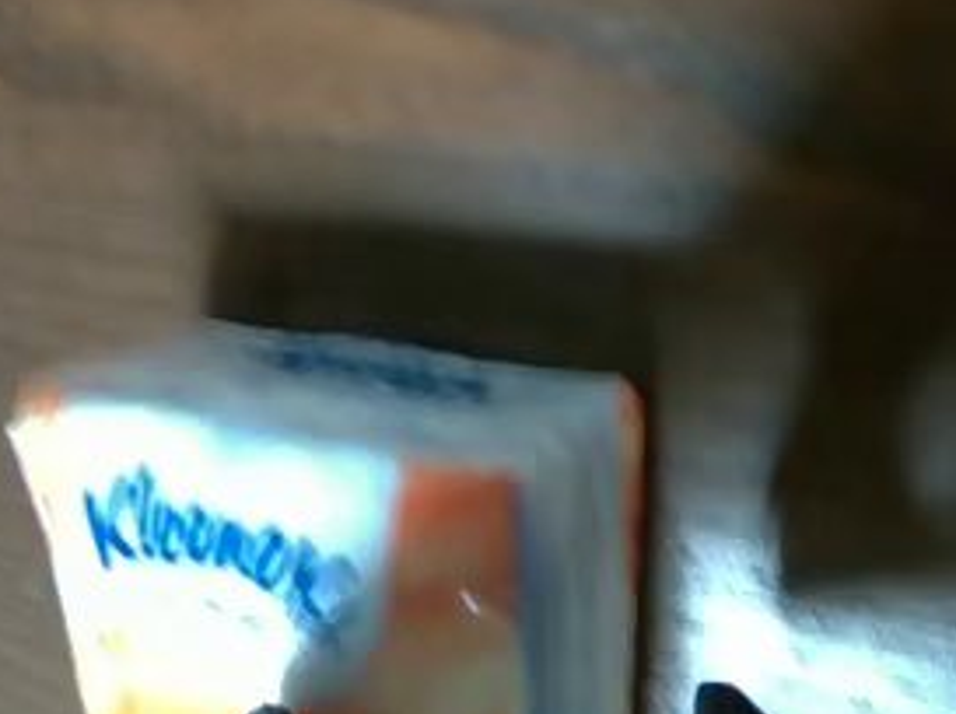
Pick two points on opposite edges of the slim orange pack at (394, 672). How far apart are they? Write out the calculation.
Real size ≈ 5.2 cm
Opposite edges: (74, 661), (627, 680)
Apparent size = √((627 − 74)² + (680 − 661)²) = 553 px
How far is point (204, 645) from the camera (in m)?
0.098
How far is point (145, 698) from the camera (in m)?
0.104
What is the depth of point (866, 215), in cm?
9.2
